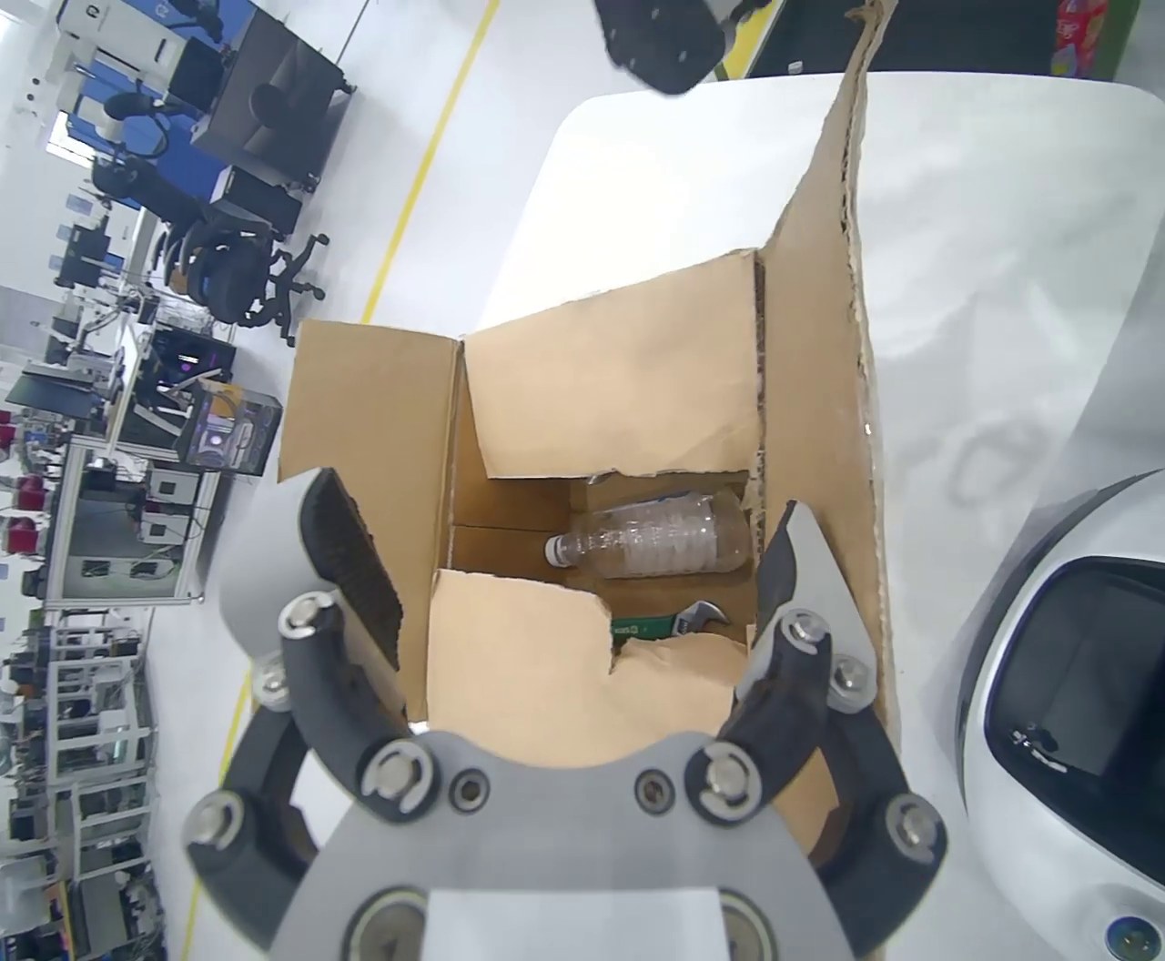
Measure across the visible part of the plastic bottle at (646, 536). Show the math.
Real span: about 6.6 cm
Edges: (644, 501), (650, 578)
Apparent span = sqrt((650 - 644)^2 + (578 - 501)^2) = 77 px
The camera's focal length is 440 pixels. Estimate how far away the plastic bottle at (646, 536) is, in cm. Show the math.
Distance from the camera = focal length * real span / apparent span = 440 * 6.6 / 77 = 37.7 cm
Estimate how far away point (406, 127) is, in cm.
225.6
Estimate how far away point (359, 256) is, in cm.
234.7
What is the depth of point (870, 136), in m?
0.337
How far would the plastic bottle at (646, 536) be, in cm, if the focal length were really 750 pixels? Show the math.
Distance from the camera = focal length * real span / apparent span = 750 * 6.6 / 77 = 64.3 cm
